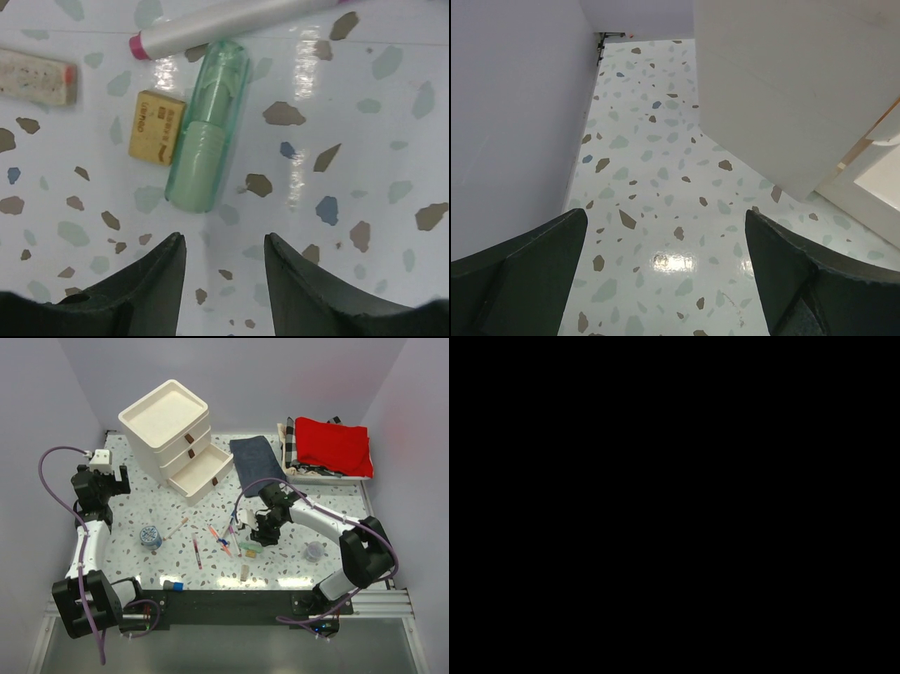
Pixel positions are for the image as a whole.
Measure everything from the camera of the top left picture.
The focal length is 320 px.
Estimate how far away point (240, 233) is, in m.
0.189
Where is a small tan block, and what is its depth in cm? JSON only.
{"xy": [156, 126], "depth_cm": 15.4}
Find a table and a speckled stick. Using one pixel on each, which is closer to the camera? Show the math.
Table: at (224, 243), depth ≈ 19.2 cm
Speckled stick: at (14, 73), depth ≈ 14.8 cm
Depths: 14.8 < 19.2
Closer: speckled stick
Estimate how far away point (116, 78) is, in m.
0.157
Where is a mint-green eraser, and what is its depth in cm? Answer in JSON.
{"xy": [208, 126], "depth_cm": 15.3}
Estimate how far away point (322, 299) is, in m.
0.070
